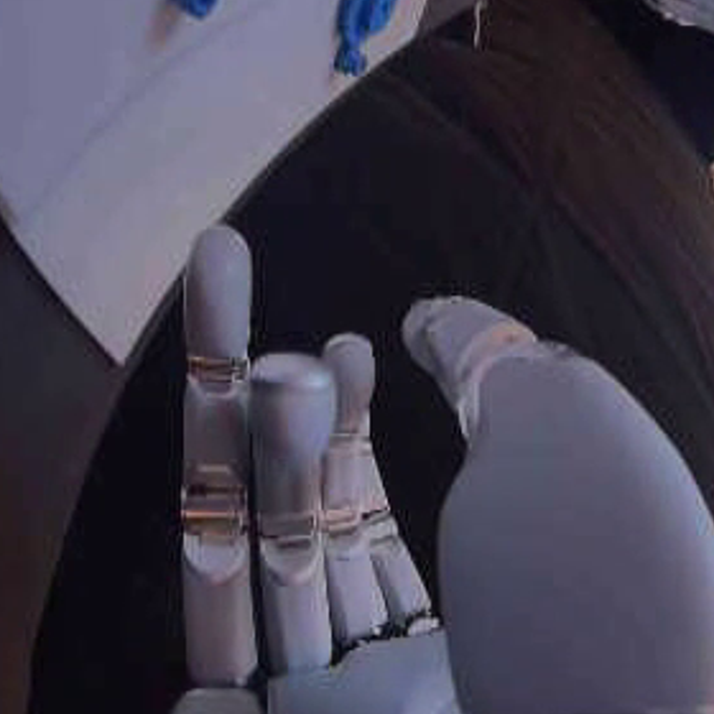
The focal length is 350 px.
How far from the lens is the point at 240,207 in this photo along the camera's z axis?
0.253 m

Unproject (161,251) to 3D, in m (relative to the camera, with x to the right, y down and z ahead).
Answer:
(-0.113, -0.051, 0.186)

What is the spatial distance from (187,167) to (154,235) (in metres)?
0.033

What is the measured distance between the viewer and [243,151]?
21.4 cm

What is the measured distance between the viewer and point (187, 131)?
154 millimetres

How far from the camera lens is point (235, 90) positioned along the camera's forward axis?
170mm

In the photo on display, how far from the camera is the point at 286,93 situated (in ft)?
0.715

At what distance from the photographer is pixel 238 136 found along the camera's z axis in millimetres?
200

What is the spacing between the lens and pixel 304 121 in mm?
263

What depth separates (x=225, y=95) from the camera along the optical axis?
165 millimetres

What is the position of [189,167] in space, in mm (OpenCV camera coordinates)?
(-92, -83, 172)

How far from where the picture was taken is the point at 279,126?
23.5 cm

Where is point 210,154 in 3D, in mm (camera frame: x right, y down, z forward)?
(-86, -93, 183)
